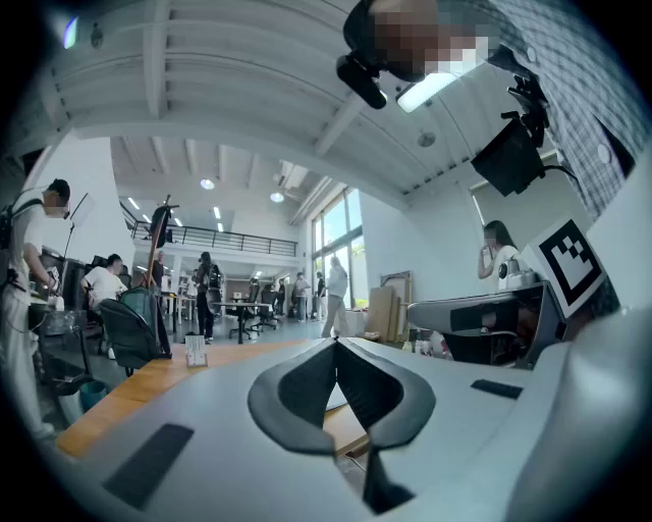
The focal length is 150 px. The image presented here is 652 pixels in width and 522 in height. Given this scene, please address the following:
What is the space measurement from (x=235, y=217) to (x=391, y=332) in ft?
18.708

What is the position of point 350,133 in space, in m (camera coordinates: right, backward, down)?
(0.238, -1.532, -1.536)

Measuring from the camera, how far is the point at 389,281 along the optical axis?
289.6cm

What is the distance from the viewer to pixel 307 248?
18.091 ft

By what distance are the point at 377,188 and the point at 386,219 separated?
1.003 meters

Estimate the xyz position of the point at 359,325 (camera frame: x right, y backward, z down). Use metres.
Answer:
(0.527, -2.753, 1.215)

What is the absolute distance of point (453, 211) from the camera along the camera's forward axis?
6.753ft

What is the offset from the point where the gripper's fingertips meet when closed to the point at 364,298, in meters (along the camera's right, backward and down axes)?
(0.799, -3.549, 0.851)

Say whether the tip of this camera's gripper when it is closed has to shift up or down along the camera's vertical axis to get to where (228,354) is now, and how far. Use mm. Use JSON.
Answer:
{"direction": "down", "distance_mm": 469}

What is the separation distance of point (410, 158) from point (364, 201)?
1809 millimetres

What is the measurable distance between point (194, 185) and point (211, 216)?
1224 mm

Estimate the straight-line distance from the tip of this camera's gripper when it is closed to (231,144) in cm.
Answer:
200.0

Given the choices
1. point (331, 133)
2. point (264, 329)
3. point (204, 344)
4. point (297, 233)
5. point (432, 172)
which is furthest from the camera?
point (297, 233)

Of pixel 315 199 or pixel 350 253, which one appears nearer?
pixel 350 253

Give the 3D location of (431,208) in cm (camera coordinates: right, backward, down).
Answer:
(177.1, -237.5, -93.1)

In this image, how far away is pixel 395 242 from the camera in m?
2.892

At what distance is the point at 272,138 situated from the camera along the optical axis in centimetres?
134.9

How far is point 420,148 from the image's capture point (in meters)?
1.690

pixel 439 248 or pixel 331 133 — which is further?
pixel 439 248

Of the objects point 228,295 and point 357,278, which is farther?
point 228,295

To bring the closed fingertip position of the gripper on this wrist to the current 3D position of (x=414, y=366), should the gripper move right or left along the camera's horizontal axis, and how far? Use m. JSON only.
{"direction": "right", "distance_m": 0.031}

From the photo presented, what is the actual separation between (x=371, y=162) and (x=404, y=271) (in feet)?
6.321

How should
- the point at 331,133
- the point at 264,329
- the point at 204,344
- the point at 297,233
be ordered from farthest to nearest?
the point at 297,233
the point at 264,329
the point at 331,133
the point at 204,344

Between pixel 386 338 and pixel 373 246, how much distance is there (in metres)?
1.903

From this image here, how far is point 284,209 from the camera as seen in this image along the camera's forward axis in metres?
5.850

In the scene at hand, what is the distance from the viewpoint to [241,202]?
15.928ft

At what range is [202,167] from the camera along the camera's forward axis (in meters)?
3.489
